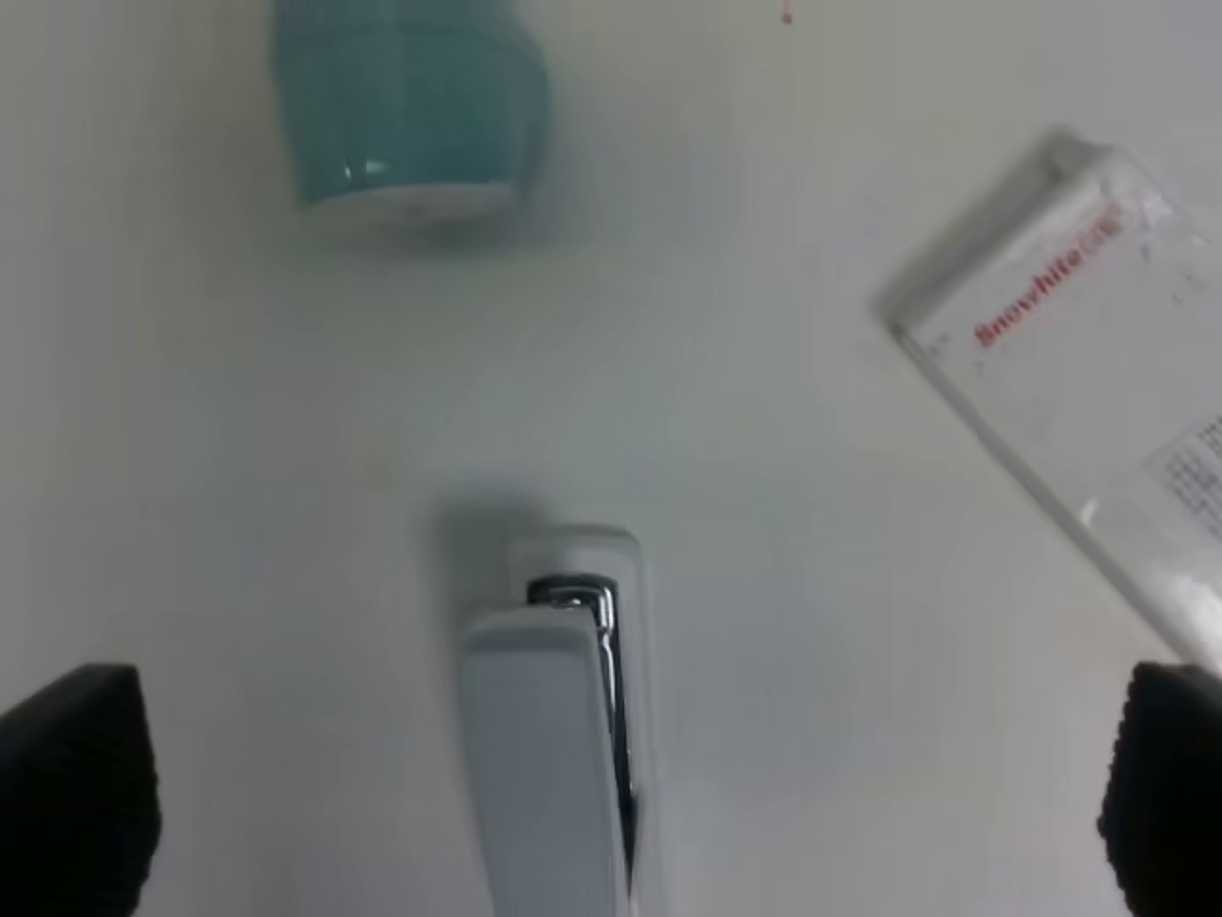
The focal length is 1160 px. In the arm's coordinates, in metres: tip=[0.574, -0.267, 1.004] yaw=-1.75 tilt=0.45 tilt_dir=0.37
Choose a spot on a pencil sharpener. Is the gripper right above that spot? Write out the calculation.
Pencil sharpener: pixel (403, 100)
Going straight down, the gripper lands at: (789, 542)
Gap right in the picture ≈ -0.090 m
Gap up in the picture ≈ 0.115 m
Picture right, in the arm's axes = (cos(yaw), sin(yaw)) = (cos(-1.75), sin(-1.75)) = (-0.178, -0.984)
Picture up, in the arm's axes = (-sin(yaw), cos(yaw)) = (0.984, -0.178)
Move = gap right · picture right + gap up · picture up = -0.090 · (-0.178, -0.984) + 0.115 · (0.984, -0.178) = (0.129, 0.068) m
Target = tip + move = (0.574, -0.267) + (0.129, 0.068) = (0.703, -0.199) m
Distance to move = √(0.129² + 0.068²) = 0.146 m
Lined up (within 0.02 m)? 0.146 ≥ 0.02, so no
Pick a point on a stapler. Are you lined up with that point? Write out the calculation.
Stapler: pixel (556, 734)
Going straight down, the gripper lands at: (789, 542)
Gap right in the picture ≈ -0.059 m
Gap up in the picture ≈ -0.047 m
Picture right, in the arm's axes = (cos(yaw), sin(yaw)) = (cos(-1.75), sin(-1.75)) = (-0.178, -0.984)
Picture up, in the arm's axes = (-sin(yaw), cos(yaw)) = (0.984, -0.178)
Move = gap right · picture right + gap up · picture up = -0.059 · (-0.178, -0.984) + (-0.047) · (0.984, -0.178) = (-0.036, 0.066) m
Target = tip + move = (0.574, -0.267) + (-0.036, 0.066) = (0.538, -0.201) m
Distance to move = √((-0.036)² + 0.066²) = 0.075 m
Lined up (within 0.02 m)? 0.075 ≥ 0.02, so no
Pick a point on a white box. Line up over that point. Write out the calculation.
White box: pixel (1072, 362)
Going straight down, the gripper lands at: (789, 542)
Gap right in the picture ≈ 0.077 m
Gap up in the picture ≈ 0.055 m
Picture right, in the arm's axes = (cos(yaw), sin(yaw)) = (cos(-1.75), sin(-1.75)) = (-0.178, -0.984)
Picture up, in the arm's axes = (-sin(yaw), cos(yaw)) = (0.984, -0.178)
Move = gap right · picture right + gap up · picture up = 0.077 · (-0.178, -0.984) + 0.055 · (0.984, -0.178) = (0.040, -0.086) m
Target = tip + move = (0.574, -0.267) + (0.040, -0.086) = (0.614, -0.353) m
Distance to move = √(0.040² + (-0.086)²) = 0.095 m
Lined up before the move (within 0.02 m)? 0.095 ≥ 0.02, so no
